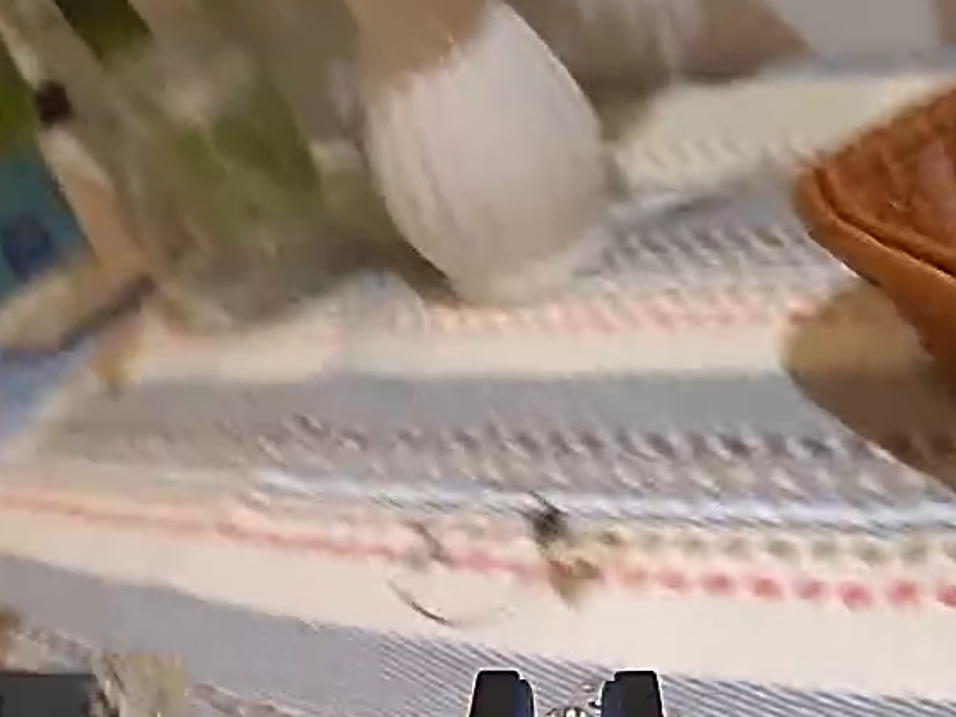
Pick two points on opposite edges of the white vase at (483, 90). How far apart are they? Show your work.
Physical span ≈ 8.3 cm
Opposite edges: (365, 144), (556, 57)
Span in the image = √((556 - 365)² + (144 - 57)²) = 210 px
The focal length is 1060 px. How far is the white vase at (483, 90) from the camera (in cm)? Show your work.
Depth = focal length × physical span / span in the image = 1060 × 8.3 / 210 = 41.9 cm
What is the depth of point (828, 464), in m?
0.30
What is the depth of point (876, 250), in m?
0.25
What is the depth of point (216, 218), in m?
0.50
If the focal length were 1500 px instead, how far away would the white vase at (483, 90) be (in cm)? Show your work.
Depth = focal length × physical span / span in the image = 1500 × 8.3 / 210 = 59.3 cm
